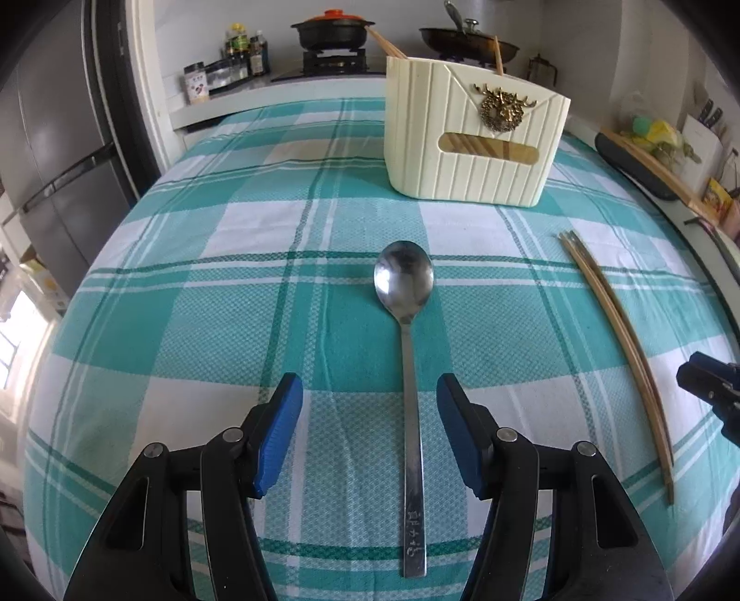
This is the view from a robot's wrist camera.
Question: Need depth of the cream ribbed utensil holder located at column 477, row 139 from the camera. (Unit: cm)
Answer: 19.3 cm

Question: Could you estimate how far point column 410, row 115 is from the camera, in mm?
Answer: 185 mm

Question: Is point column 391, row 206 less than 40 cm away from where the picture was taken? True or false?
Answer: True

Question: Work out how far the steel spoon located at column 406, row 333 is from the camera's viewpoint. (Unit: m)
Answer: 0.155 m

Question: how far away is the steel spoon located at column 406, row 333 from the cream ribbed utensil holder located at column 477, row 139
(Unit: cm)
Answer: 17.0 cm

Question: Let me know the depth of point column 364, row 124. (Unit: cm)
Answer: 39.1 cm

